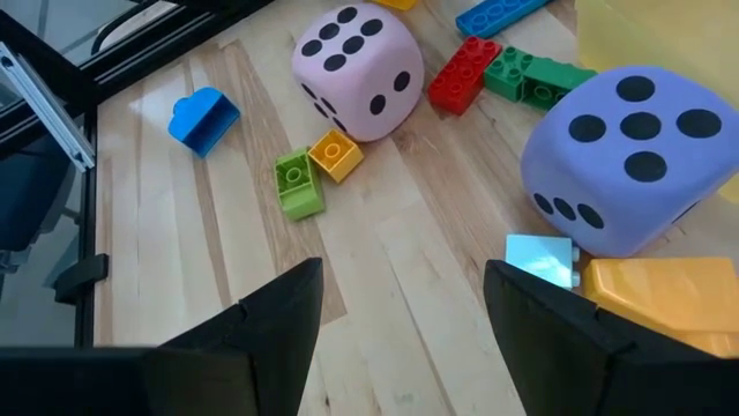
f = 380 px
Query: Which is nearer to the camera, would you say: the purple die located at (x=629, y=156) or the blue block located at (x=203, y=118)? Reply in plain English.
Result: The nearer one is the purple die.
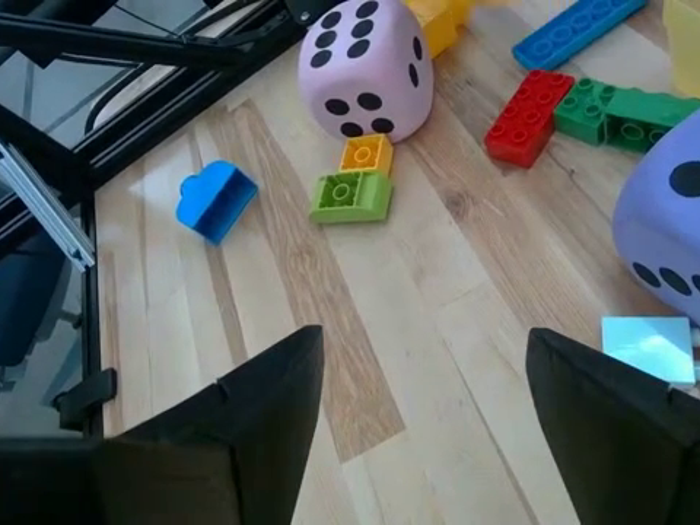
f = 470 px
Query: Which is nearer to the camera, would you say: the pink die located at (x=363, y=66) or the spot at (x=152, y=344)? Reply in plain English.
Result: The nearer one is the pink die located at (x=363, y=66).
